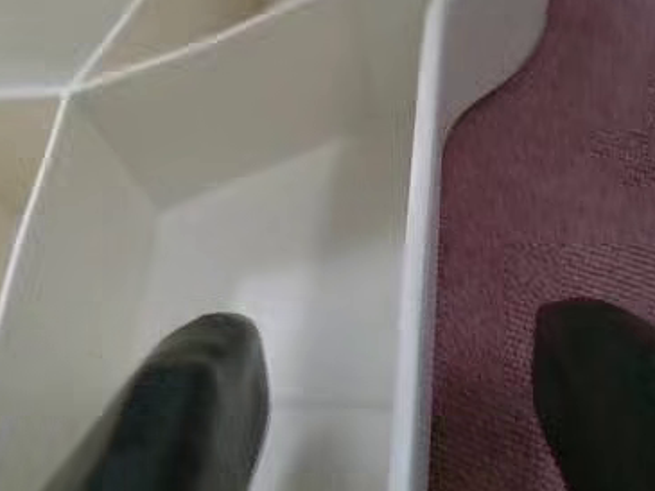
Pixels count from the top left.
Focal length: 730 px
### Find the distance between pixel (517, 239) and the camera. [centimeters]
13 centimetres

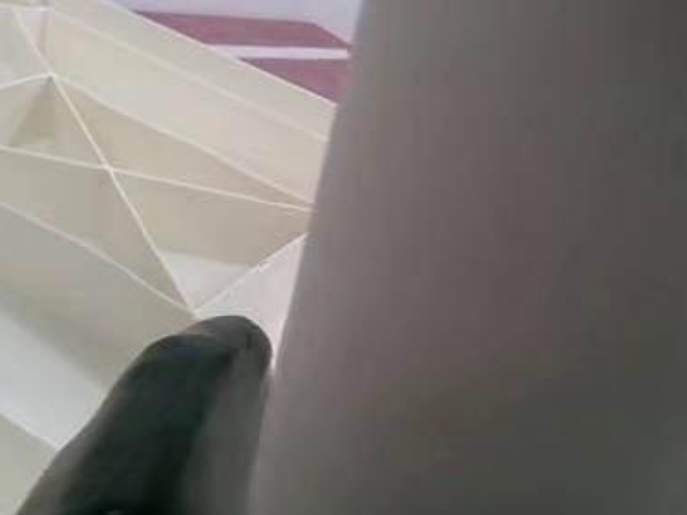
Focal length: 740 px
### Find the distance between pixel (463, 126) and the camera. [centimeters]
5 centimetres

